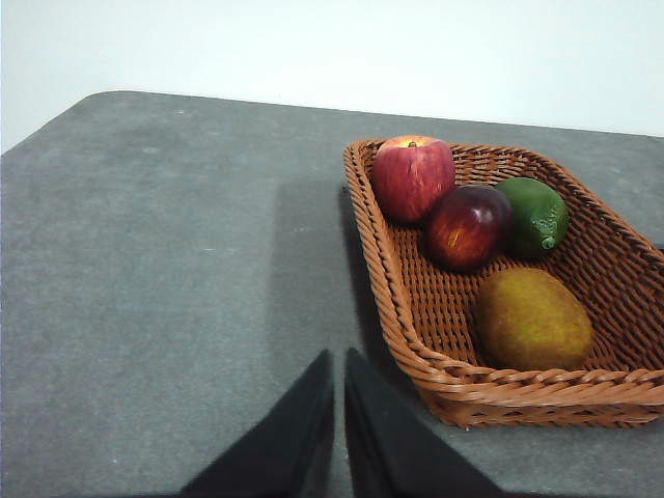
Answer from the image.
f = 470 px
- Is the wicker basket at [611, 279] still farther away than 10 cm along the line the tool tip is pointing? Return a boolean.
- true
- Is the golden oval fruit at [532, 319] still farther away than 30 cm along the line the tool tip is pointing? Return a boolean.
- false
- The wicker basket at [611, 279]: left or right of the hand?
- right
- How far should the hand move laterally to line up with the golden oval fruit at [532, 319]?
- Best guess: 10.4 cm right.
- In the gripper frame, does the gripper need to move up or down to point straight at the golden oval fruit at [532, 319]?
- You'd move down.
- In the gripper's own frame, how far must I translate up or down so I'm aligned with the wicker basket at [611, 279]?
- Move 6.1 cm down.
